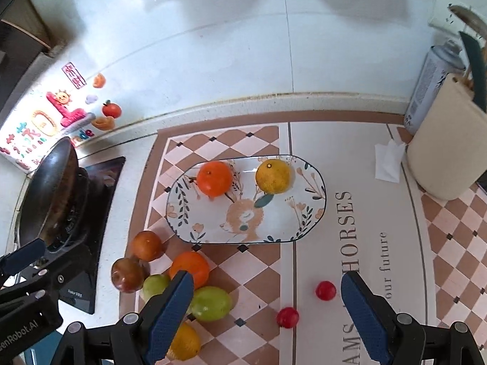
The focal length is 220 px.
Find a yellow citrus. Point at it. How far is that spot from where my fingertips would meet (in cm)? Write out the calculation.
Where the fingertips would meet: pixel (268, 275), depth ≈ 12.9 cm
Yellow citrus: pixel (272, 176), depth ≈ 33.7 cm
Forward = object depth − fingertip depth = 33.7 − 12.9 = 20.8 cm
Right of the fingertips ≈ 0.9 cm
Down from the fingertips ≈ -9.5 cm
Straight-line distance = √(forward² + right² + down²) = √(20.8² + 0.9² + (-9.5)²) = 22.9 cm
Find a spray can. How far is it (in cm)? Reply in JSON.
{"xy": [430, 86], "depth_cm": 27.8}
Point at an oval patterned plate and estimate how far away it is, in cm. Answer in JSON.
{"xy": [297, 218], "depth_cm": 35.9}
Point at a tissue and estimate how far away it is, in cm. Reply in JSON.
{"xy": [388, 159], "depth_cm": 36.4}
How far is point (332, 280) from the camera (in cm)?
32.4
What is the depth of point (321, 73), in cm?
37.4
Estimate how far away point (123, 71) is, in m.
0.32
